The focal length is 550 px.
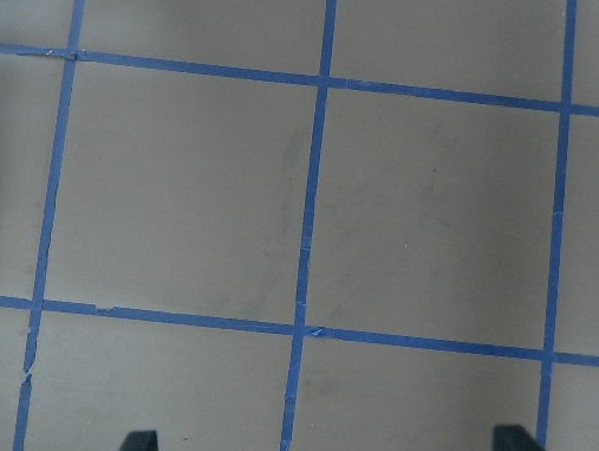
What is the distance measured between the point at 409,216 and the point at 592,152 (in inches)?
7.38

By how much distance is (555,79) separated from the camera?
53.9 centimetres

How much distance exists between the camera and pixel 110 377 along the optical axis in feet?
1.62

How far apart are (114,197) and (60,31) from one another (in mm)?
165

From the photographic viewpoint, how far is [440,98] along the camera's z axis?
531 millimetres

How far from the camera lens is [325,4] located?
1.745 feet

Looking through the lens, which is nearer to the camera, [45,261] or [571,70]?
[45,261]

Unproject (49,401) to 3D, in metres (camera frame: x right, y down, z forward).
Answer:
(-0.229, 0.161, 0.488)

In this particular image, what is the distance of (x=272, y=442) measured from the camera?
1.636ft

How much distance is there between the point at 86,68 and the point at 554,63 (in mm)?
446

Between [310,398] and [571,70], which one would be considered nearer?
[310,398]

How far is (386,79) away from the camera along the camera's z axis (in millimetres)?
530

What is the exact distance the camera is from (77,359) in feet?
1.62

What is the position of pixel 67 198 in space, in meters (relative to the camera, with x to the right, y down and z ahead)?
(-0.215, -0.025, 0.504)

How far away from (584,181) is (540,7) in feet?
0.57

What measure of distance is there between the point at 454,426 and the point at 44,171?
45.0cm

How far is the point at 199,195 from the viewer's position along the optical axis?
1.678ft

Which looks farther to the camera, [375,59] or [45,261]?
[375,59]

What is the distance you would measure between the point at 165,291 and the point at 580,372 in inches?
15.58

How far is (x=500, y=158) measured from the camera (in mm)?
531

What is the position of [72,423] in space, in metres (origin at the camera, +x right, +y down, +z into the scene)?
(-0.207, 0.180, 0.488)
